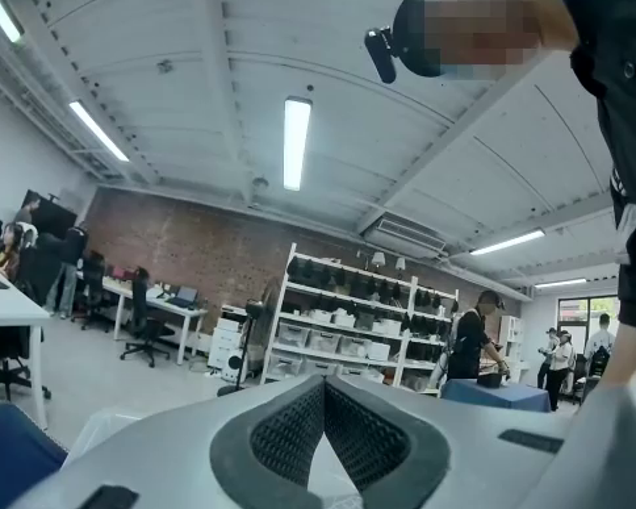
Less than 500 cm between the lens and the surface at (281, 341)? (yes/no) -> Yes
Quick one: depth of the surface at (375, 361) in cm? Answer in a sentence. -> The distance between the lens and the surface at (375, 361) is 261 cm.
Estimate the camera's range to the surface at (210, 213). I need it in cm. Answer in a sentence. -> Looking through the camera, the surface at (210, 213) is about 339 cm away.
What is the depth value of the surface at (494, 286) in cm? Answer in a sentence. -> The surface at (494, 286) sits 390 cm from the camera.
